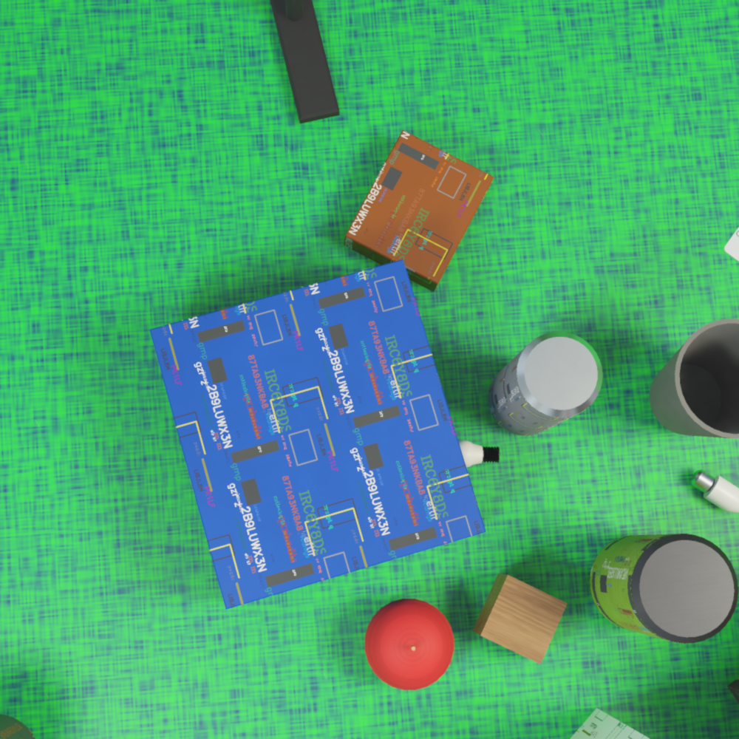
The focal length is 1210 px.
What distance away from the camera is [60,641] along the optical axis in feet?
2.719

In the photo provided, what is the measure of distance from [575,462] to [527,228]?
0.175 metres

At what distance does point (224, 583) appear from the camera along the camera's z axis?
2.479 feet

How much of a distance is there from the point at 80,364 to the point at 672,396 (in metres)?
0.410

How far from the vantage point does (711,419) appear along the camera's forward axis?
0.867 meters

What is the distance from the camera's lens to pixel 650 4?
36.03 inches

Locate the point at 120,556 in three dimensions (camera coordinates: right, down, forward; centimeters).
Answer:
(-17.3, 13.0, 83.9)

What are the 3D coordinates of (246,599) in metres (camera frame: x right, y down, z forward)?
(-0.077, 0.144, 0.755)

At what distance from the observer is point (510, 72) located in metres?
0.903

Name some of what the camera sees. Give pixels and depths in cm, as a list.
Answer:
- cube (519, 617): 80.1 cm
- bulb (478, 453): 84.4 cm

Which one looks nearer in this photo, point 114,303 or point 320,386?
point 320,386

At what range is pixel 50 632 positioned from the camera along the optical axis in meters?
0.830

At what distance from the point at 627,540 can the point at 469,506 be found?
12.0 cm

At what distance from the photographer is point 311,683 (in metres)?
0.832

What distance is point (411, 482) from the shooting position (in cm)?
77.0

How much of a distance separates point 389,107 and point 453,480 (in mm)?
295

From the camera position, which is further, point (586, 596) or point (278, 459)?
point (586, 596)
